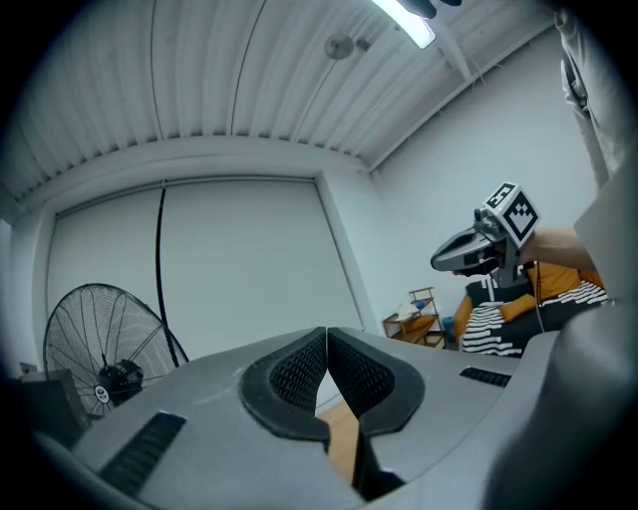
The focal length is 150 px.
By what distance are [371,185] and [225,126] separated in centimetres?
208.0

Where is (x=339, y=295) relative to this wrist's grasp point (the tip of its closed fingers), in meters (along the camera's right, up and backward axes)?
(0.167, -0.385, -1.450)

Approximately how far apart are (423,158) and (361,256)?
161.5cm

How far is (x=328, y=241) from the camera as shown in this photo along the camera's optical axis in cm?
171.5

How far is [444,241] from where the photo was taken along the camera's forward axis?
1610 millimetres

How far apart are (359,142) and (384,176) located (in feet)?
2.159

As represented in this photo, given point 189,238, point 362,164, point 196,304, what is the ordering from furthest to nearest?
point 362,164, point 189,238, point 196,304

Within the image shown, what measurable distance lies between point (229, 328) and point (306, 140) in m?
2.158

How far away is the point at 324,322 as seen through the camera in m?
1.386

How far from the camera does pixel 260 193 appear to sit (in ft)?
4.905

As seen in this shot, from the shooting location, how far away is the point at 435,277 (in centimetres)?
174.3

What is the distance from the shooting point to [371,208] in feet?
6.523

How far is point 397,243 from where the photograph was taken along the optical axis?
2018 millimetres

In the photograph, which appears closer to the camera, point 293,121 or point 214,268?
point 214,268

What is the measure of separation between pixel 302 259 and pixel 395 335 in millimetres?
1310

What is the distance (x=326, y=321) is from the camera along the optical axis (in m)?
1.398

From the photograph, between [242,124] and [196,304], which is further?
[242,124]

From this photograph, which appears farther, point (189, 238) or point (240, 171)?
point (240, 171)

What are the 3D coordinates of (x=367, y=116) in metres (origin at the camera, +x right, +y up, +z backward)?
(0.540, 1.684, -1.415)

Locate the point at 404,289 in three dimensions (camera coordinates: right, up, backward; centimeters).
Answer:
(104.9, -45.7, -178.8)

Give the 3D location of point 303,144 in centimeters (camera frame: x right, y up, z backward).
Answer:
(-24.1, 136.0, -163.0)

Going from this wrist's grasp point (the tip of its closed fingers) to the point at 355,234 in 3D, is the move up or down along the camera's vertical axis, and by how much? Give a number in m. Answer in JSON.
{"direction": "up", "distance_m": 0.273}

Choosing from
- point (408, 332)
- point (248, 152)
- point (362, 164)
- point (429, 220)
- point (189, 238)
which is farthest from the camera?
point (362, 164)

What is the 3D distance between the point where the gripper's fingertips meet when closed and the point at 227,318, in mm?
1263

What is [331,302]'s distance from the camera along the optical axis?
149.0cm

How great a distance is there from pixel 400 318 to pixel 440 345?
0.757 meters

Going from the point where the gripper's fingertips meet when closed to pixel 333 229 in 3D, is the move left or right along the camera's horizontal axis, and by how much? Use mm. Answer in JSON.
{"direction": "right", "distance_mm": 117}
